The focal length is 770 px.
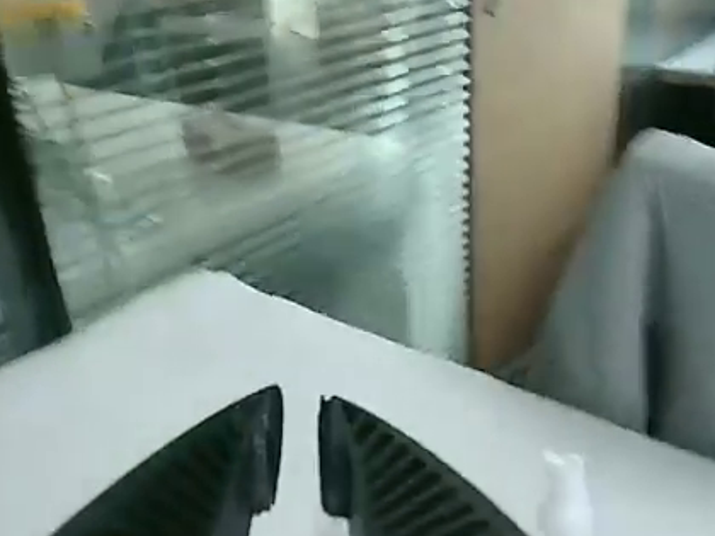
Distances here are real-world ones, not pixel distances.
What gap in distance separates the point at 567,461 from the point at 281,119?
2.265 ft

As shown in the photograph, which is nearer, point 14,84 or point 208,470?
point 208,470

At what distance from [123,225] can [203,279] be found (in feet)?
0.338

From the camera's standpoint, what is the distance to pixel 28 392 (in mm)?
669

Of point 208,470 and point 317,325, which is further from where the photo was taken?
point 317,325

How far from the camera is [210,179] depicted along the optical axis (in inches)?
35.15

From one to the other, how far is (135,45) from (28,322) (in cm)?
29.7

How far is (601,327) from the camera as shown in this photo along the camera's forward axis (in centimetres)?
63.1

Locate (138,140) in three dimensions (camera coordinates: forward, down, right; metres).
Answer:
(0.808, -0.134, -0.230)

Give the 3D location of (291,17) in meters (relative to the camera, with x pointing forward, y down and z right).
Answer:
(0.898, -0.290, -0.076)

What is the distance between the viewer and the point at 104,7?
2.396ft

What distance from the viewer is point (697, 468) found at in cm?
53.5

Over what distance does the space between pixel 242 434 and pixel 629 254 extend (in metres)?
0.527

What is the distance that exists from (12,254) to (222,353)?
226mm

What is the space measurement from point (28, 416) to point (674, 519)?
0.501 m

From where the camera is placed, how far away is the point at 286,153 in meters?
0.965

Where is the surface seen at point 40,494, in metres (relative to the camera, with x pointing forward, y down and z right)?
(0.548, 0.164, -0.229)

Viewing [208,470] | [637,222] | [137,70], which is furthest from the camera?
[137,70]

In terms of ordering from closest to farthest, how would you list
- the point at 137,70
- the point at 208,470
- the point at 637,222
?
the point at 208,470
the point at 637,222
the point at 137,70

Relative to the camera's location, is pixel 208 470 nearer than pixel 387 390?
Yes

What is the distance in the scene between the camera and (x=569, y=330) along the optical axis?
25.99 inches

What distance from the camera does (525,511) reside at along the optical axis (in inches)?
20.05

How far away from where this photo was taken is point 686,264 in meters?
0.563
